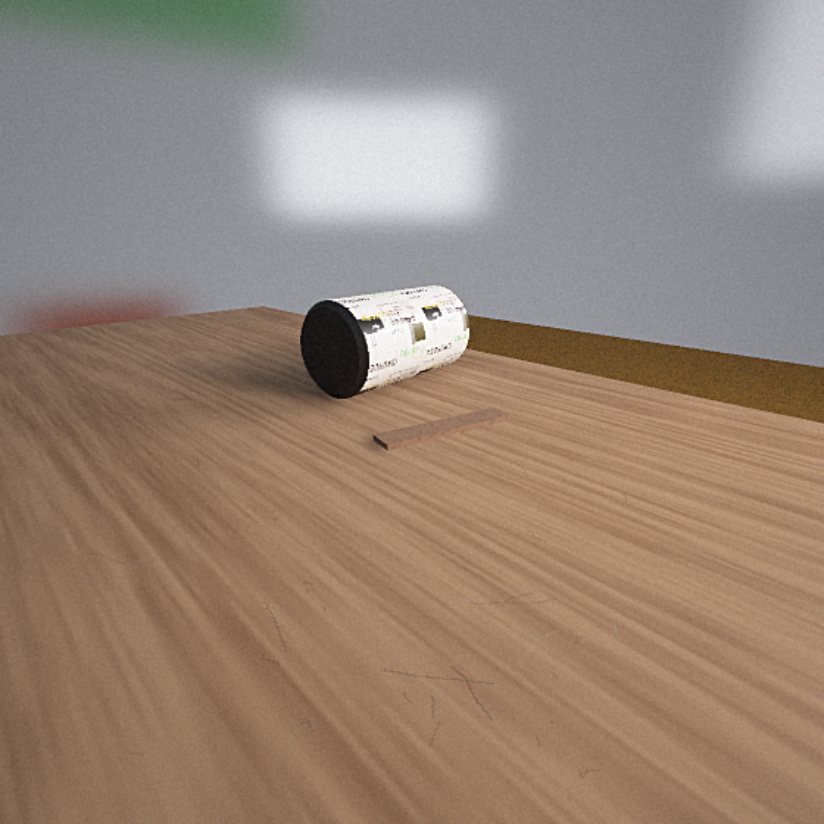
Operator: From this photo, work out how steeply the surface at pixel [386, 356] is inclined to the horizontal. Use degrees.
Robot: about 86°
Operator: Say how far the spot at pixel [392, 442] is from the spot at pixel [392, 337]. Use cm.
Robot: about 9.0 cm
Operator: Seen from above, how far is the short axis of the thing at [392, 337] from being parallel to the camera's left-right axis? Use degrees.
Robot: about 40°
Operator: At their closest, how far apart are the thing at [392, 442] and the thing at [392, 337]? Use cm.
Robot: about 5.2 cm
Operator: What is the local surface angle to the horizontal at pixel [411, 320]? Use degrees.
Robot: about 58°
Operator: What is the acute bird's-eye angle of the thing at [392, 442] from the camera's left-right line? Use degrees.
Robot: about 31°
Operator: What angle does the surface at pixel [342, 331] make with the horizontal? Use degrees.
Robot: about 89°
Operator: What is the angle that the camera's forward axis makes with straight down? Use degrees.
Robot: about 70°
